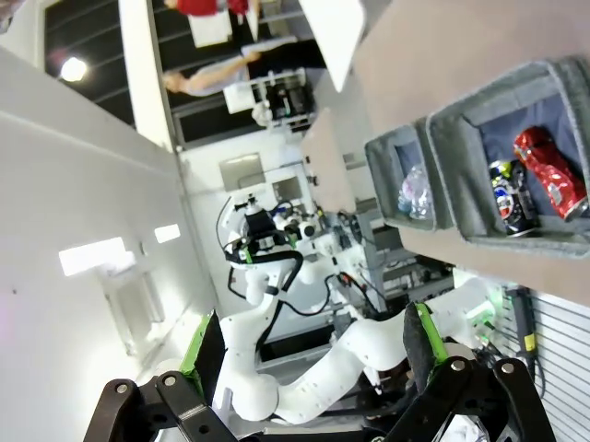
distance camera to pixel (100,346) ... 209.8 centimetres.
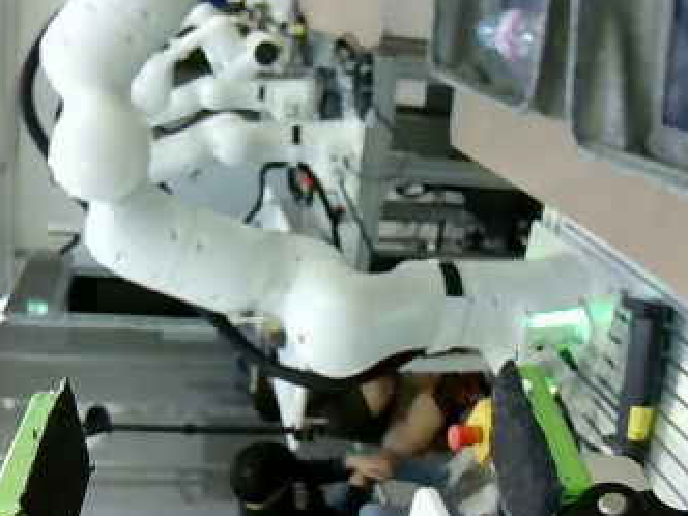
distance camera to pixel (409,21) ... 298.2 centimetres.
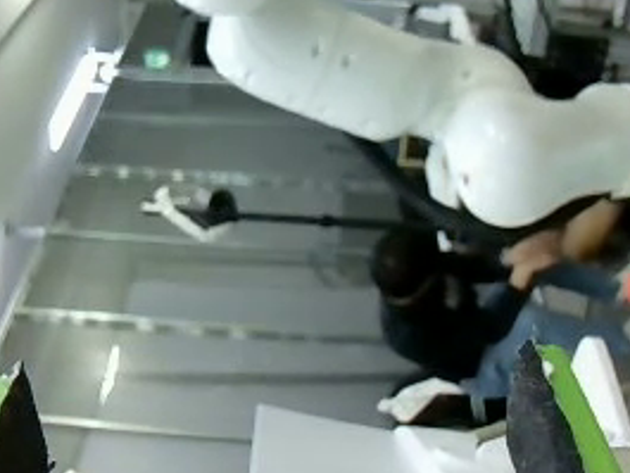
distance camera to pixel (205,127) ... 506.6 centimetres.
